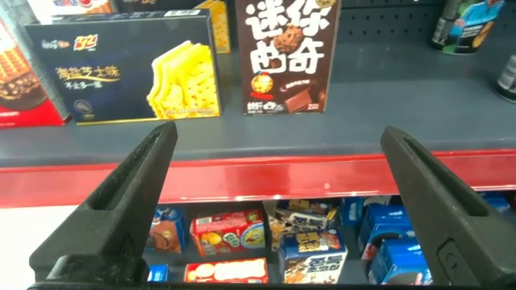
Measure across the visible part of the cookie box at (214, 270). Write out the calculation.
Physical size ~ 15.5 cm
Edge pixels: (185, 270), (267, 270)
Size in the image = 267 - 185 = 82 px
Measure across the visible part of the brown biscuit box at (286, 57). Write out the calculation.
Physical size ~ 8.8 cm
Edge pixels: (241, 57), (332, 57)
Size in the image = 332 - 241 = 91 px
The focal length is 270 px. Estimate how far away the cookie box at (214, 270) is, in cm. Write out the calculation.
Depth = focal length * physical size / size in the image = 270 * 15.5 / 82 = 51.0 cm
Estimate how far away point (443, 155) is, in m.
0.249
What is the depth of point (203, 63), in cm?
25.5
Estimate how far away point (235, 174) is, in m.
0.248
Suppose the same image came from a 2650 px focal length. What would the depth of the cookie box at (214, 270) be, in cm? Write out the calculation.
Depth = focal length * physical size / size in the image = 2650 * 15.5 / 82 = 500.9 cm
